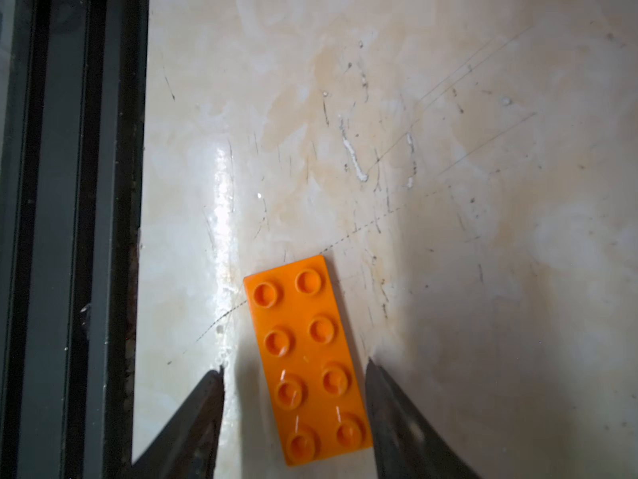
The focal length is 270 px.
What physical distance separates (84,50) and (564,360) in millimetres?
236

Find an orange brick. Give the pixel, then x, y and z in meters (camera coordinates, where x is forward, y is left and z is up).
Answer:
(308, 361), at (0.096, 0.004, -0.040)

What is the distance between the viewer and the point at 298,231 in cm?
11.0

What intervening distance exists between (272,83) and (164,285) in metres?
0.094

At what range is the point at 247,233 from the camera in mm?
110

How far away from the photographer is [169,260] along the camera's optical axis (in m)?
0.110

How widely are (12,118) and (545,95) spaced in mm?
235

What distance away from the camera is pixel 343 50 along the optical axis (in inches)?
4.55

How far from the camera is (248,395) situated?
4.16 inches

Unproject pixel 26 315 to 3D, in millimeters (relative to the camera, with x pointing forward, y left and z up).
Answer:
(107, 129, -32)

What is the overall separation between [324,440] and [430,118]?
0.120 metres

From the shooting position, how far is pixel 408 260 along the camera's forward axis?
0.109m

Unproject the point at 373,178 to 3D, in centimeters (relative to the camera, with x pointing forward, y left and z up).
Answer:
(11.1, -2.2, 2.4)

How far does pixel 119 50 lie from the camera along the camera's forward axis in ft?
0.380

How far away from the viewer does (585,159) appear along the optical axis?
11.2cm
